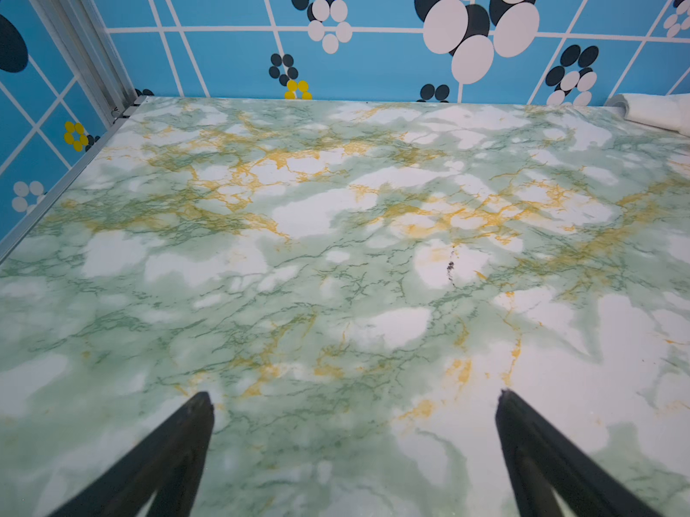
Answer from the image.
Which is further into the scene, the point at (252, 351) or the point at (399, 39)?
The point at (399, 39), by depth.
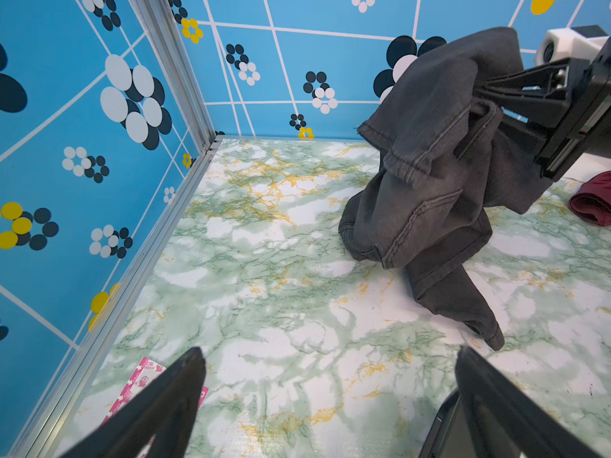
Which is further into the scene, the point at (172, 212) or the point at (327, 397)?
The point at (172, 212), by depth.
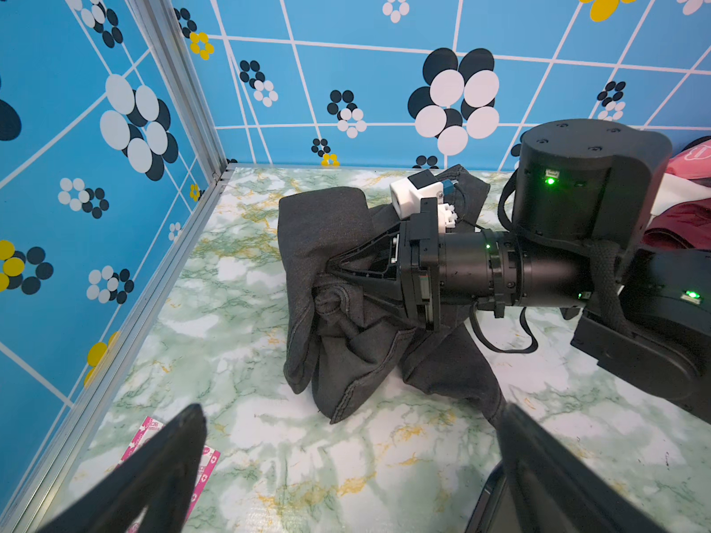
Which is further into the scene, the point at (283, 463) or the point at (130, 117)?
The point at (130, 117), by depth.
